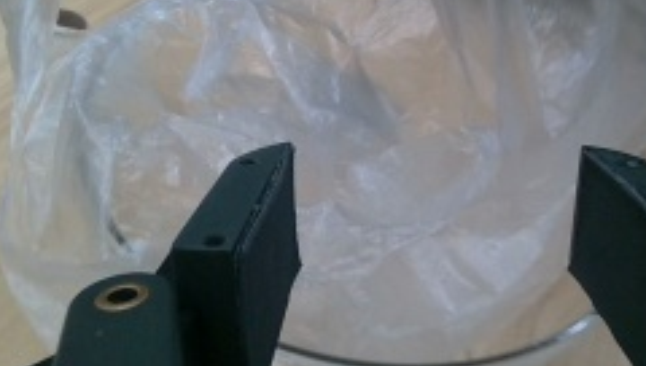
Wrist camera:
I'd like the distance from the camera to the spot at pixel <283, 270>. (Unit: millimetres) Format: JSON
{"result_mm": 96}
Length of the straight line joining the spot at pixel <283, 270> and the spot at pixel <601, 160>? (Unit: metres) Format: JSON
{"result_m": 0.055}
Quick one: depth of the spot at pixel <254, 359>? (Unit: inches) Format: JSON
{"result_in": 3.2}
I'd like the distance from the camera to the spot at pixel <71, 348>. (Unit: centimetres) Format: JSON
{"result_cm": 6.3}
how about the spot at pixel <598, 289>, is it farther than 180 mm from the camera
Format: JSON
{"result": false}
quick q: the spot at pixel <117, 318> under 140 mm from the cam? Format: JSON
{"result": true}
